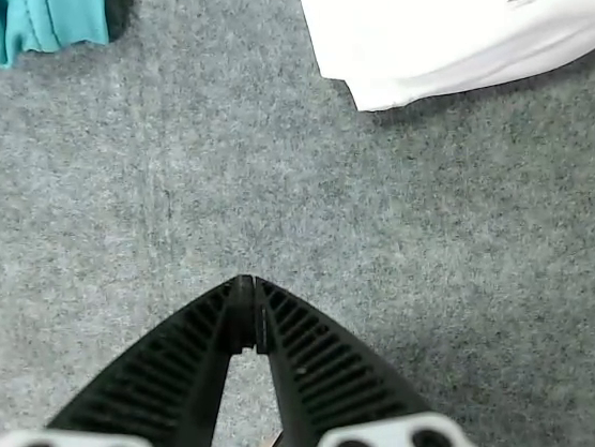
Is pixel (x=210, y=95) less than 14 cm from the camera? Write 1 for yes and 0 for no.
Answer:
0
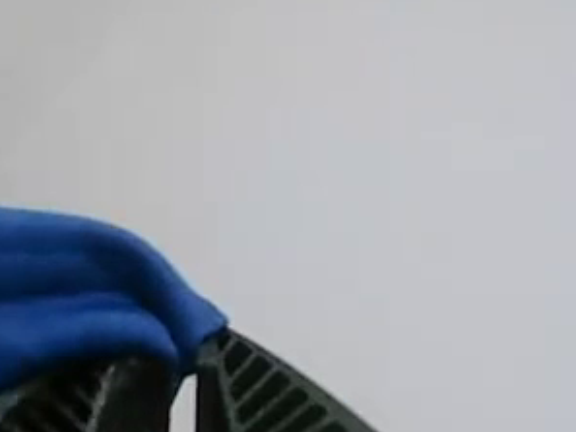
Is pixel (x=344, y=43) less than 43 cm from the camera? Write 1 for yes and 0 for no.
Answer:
0
